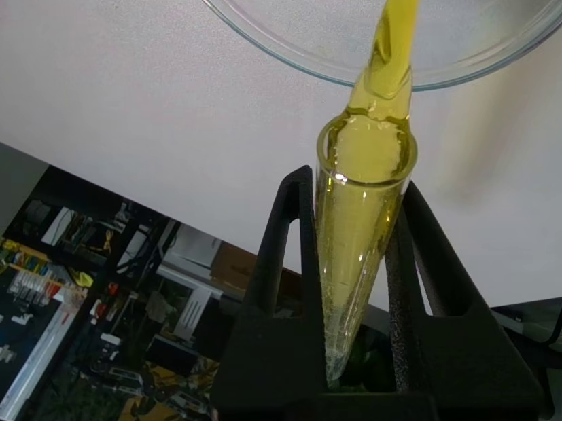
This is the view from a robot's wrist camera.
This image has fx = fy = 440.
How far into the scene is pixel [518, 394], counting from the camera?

2.6 in.

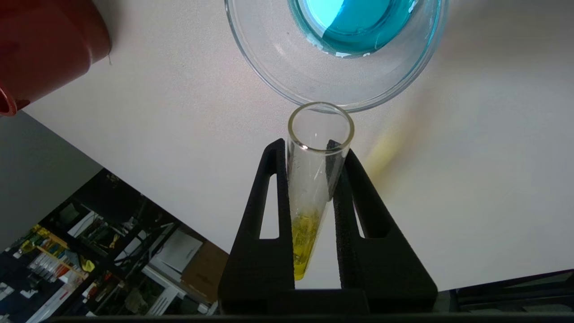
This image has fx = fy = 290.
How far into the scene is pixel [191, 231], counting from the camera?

99.5 in.

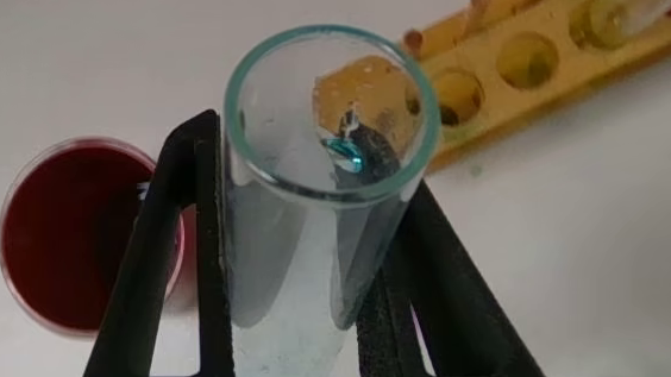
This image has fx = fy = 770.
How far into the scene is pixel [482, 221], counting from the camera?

15.3 in.

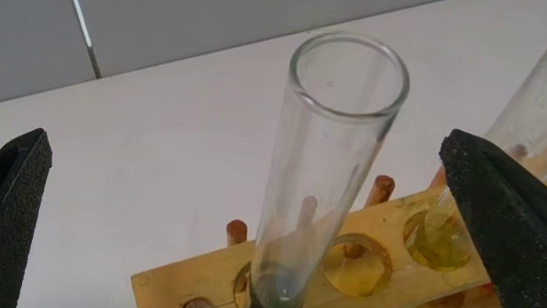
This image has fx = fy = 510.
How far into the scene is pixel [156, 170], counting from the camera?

11.7 in.

